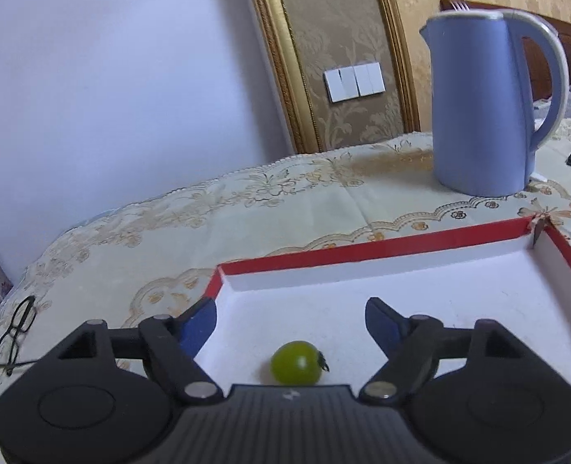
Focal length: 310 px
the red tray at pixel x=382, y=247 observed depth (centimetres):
25
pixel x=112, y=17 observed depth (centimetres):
60
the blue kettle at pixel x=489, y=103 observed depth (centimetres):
27
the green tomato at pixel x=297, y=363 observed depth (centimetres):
18
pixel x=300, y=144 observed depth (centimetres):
81
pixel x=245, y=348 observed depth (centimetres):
24
